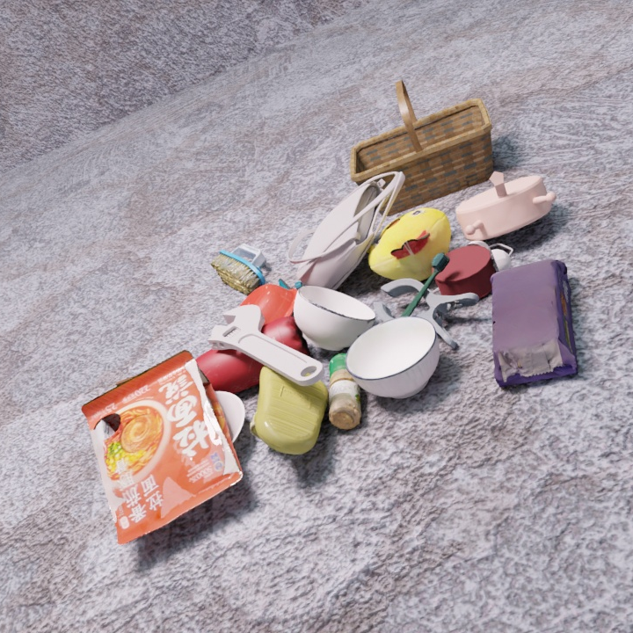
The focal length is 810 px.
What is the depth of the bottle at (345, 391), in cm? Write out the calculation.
Edges: (345, 352), (345, 430)
Real size ≈ 9.8 cm
Size in pixels = 430 − 352 = 78 px
Distance from the camera = focal length × real size ÷ size in pixels = 810 × 9.8 ÷ 78 = 101.8 cm
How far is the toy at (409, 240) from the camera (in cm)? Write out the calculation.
Edges: (371, 247), (449, 247)
Real size ≈ 11.7 cm
Size in pixels = 449 − 371 = 78 px
Distance from the camera = focal length × real size ÷ size in pixels = 810 × 11.7 ÷ 78 = 121.5 cm
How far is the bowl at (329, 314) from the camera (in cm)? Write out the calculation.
Edges: (293, 315), (376, 315)
Real size ≈ 11.4 cm
Size in pixels = 376 − 293 = 83 px
Distance from the camera = focal length × real size ÷ size in pixels = 810 × 11.4 ÷ 83 = 111.3 cm
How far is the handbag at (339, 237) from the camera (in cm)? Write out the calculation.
Edges: (403, 172), (302, 284)
Real size ≈ 23.3 cm
Size in pixels = √((403 − 302)² + (284 − 172)²) = 151 px
Distance from the camera = focal length × real size ÷ size in pixels = 810 × 23.3 ÷ 151 = 125.0 cm
